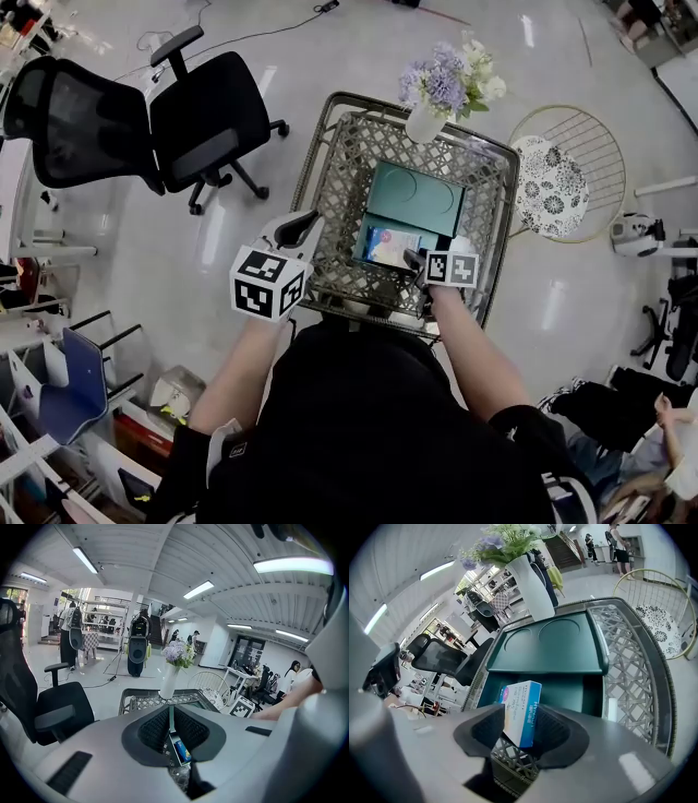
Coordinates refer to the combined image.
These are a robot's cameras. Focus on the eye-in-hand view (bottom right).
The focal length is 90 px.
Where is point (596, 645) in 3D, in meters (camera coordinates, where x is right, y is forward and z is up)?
(0.112, 0.107, 0.028)

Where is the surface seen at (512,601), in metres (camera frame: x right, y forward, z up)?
(-0.436, 3.066, 2.560)

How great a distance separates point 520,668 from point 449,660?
38.39 inches

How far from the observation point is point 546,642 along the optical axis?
0.541 ft

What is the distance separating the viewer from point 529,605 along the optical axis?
26.3cm

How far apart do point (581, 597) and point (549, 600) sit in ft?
6.137

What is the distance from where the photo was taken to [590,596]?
1179 millimetres

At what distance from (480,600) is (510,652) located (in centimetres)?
218.0

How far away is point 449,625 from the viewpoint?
3841 mm

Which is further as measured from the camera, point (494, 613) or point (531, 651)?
point (494, 613)

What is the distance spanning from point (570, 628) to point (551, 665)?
3.38 inches

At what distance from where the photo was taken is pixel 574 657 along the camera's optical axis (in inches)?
4.76

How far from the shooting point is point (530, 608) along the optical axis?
27.0 cm

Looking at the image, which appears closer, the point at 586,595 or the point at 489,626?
the point at 586,595

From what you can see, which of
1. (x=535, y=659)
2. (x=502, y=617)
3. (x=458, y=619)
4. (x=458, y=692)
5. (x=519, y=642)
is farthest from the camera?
(x=458, y=619)

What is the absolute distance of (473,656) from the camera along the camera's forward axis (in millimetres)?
985

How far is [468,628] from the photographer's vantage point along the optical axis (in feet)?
15.914

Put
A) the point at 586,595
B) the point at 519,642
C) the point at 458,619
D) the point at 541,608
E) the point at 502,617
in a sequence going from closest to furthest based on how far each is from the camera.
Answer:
the point at 519,642
the point at 541,608
the point at 586,595
the point at 502,617
the point at 458,619

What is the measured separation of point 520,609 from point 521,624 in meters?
2.531

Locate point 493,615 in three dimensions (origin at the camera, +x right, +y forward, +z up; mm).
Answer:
(-748, 1890, 1215)

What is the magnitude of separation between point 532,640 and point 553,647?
0.056 m

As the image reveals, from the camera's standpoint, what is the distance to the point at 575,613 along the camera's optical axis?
15.5 centimetres

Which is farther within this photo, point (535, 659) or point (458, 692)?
point (458, 692)
